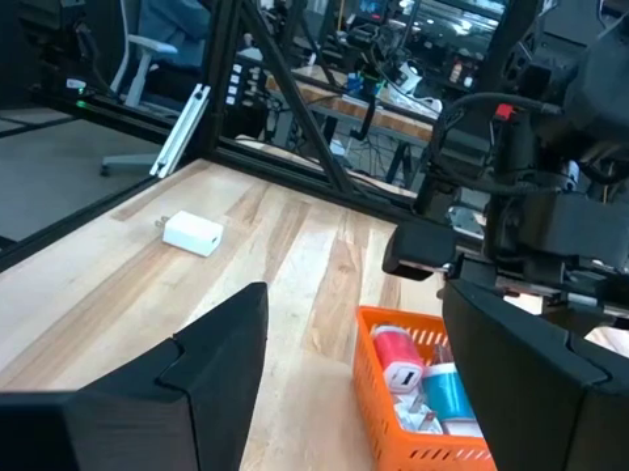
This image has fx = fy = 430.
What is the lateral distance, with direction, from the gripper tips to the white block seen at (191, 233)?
139 millimetres to the left
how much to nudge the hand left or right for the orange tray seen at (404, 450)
34 millimetres to the right
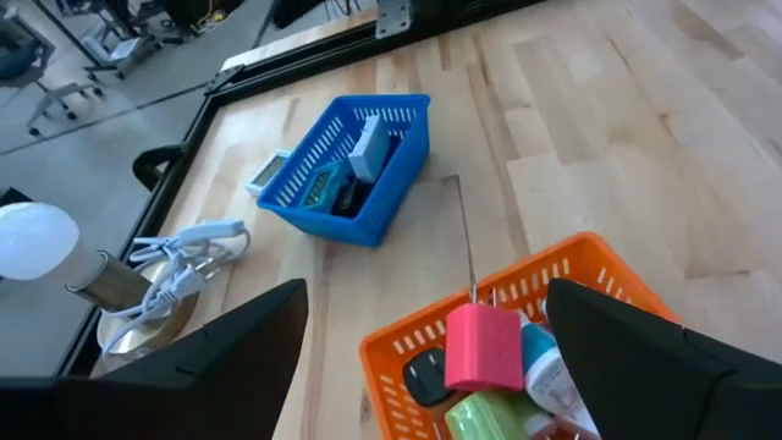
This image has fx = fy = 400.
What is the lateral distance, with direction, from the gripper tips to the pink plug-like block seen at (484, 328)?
34 millimetres to the right
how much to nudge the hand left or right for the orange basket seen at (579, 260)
98 millimetres to the right
